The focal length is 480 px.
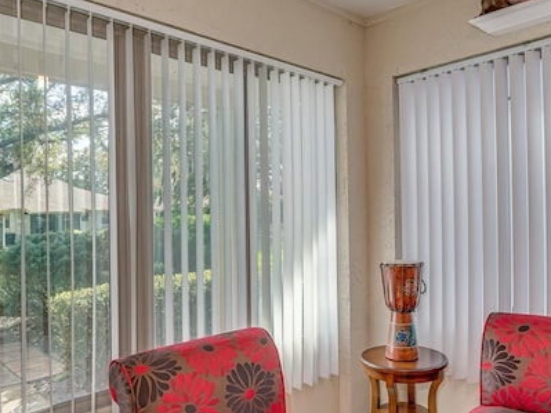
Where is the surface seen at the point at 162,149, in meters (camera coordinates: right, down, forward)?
(-0.50, -0.25, 2.15)

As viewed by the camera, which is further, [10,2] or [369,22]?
[369,22]

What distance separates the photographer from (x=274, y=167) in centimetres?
267

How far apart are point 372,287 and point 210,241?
1.34 m

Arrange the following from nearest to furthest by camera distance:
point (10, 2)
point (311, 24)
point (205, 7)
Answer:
1. point (10, 2)
2. point (205, 7)
3. point (311, 24)

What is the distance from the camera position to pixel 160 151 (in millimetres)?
2151

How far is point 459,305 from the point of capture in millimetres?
2790

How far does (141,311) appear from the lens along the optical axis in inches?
83.4

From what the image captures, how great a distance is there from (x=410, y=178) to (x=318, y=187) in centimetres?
59

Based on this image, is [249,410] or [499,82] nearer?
[249,410]

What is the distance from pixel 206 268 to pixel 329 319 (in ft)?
3.44

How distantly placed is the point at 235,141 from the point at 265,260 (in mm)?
659

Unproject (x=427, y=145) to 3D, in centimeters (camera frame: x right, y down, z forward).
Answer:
(93, -37, 292)

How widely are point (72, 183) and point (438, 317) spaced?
2154 mm

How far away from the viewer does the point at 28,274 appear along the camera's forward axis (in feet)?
5.89

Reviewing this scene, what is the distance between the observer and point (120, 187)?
203cm

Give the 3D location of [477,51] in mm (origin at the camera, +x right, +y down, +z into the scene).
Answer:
(1126, -864, 2630)

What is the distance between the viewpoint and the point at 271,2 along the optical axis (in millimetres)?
2621

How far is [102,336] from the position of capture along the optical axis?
6.54 feet

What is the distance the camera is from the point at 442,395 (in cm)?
294

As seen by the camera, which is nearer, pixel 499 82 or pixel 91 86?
pixel 91 86

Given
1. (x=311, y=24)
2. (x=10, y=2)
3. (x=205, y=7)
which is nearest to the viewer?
(x=10, y=2)

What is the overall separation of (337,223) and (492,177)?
3.16 feet
